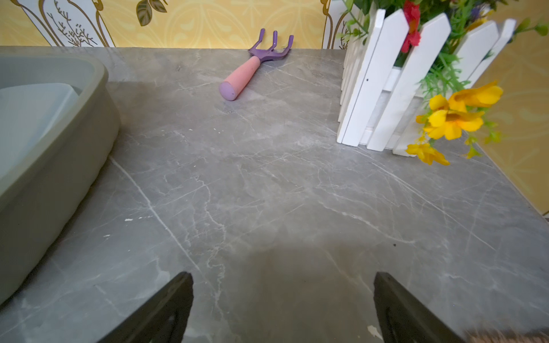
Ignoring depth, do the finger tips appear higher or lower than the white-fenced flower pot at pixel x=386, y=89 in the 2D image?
The finger tips are lower in the 2D image.
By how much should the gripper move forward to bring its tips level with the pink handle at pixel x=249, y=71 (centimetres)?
To be level with the pink handle at pixel x=249, y=71, the gripper must still advance 27.6 cm.
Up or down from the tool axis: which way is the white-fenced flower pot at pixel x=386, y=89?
In the end effector's frame, pointing straight at the white-fenced flower pot at pixel x=386, y=89 requires the gripper to move up.
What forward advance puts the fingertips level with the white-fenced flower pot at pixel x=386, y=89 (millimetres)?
The approach depth from the fingertips to the white-fenced flower pot at pixel x=386, y=89 is about 131 mm.
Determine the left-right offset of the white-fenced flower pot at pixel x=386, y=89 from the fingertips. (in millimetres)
Measured sideways from the fingers, the position of the white-fenced flower pot at pixel x=386, y=89 is 98 mm right.
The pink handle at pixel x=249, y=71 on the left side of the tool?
Yes.
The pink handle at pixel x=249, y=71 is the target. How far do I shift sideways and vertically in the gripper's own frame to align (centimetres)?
To line the gripper up with the pink handle at pixel x=249, y=71 in its own frame, it should move 5.0 cm left and 8.5 cm up.
